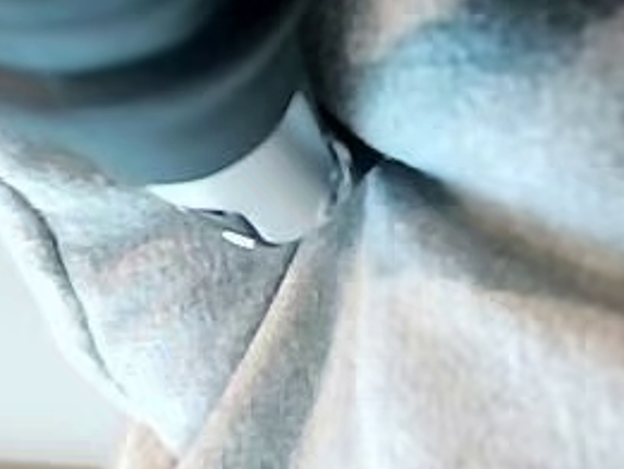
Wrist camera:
From the lens, pixel [252, 187] is about 0.10 metres away.
In this image, the depth of pixel [496, 111] is roughly 0.09 metres.
The estimated depth of pixel [572, 312] from the camera is 0.09 metres.
